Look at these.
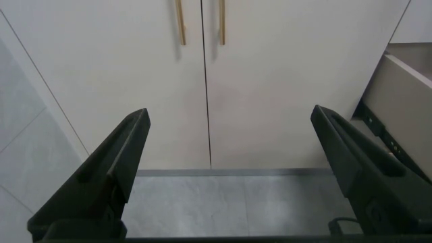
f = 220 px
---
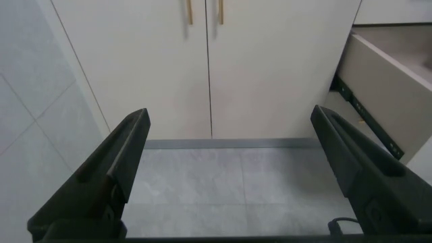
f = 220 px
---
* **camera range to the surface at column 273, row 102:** 80.8 cm
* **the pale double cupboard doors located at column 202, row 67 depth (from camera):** 71.3 cm
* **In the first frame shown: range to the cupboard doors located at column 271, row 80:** 55.5 cm
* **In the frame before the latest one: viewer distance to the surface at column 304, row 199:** 83.4 cm
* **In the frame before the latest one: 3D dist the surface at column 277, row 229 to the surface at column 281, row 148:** 28.1 cm
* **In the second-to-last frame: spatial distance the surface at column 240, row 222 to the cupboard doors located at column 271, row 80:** 50.5 cm
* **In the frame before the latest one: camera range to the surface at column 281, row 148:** 72.8 cm
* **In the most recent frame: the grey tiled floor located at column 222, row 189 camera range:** 87.6 cm
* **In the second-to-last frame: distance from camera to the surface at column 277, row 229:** 74.9 cm
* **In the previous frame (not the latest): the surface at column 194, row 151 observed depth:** 73.4 cm
